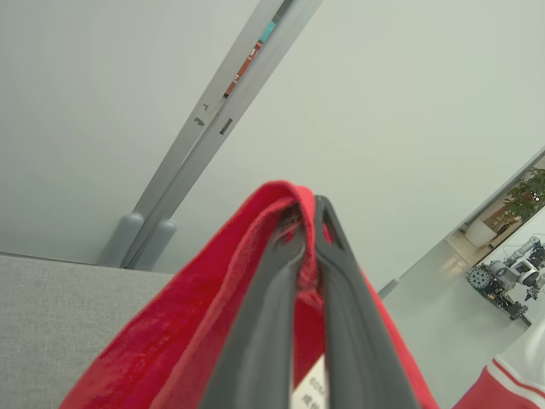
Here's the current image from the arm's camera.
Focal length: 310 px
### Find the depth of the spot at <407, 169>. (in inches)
32.1 inches

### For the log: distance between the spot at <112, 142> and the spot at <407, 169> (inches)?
27.9 inches

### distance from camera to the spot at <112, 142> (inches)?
19.9 inches

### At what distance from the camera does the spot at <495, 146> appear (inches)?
35.4 inches

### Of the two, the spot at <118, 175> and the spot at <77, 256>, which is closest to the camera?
the spot at <118, 175>

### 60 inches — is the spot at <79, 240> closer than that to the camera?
yes

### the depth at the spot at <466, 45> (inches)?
24.2 inches

